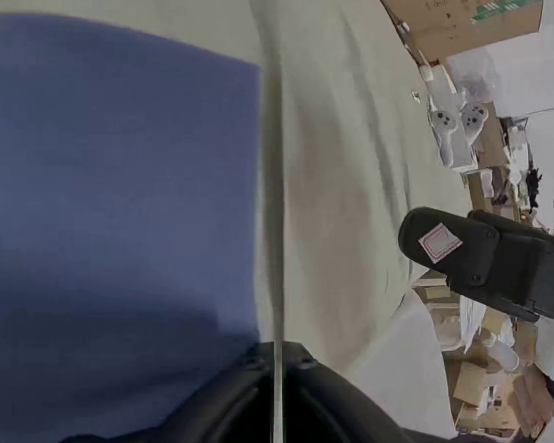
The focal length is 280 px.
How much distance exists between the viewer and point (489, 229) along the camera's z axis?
125mm

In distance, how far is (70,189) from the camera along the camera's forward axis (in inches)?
2.95

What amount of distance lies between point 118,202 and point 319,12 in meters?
0.257

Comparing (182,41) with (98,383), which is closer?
(98,383)

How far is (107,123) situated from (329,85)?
170 mm

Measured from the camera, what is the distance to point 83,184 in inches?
3.08

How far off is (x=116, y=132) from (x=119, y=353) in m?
0.078

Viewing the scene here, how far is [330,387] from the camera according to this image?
0.236 ft

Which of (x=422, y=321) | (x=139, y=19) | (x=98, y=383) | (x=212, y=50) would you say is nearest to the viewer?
(x=98, y=383)

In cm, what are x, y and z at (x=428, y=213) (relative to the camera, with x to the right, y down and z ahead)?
(9.0, -0.5, 15.1)

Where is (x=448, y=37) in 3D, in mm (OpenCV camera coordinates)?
(564, -615, 681)

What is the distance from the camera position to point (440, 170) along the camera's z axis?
0.482 metres

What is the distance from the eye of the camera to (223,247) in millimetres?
116

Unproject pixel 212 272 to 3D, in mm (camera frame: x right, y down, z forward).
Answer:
(-26, 21, 110)

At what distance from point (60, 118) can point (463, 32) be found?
1.060 metres

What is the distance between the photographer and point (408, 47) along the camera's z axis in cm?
53.0

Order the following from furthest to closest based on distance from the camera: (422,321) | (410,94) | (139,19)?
(410,94), (422,321), (139,19)

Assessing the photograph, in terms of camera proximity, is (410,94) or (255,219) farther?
(410,94)

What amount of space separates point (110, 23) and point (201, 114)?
6.1 centimetres

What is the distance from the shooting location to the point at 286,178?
0.487 ft

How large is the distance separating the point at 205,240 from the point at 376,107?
24.3cm

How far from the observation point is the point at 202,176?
0.112 meters

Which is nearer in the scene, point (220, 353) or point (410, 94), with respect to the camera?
point (220, 353)
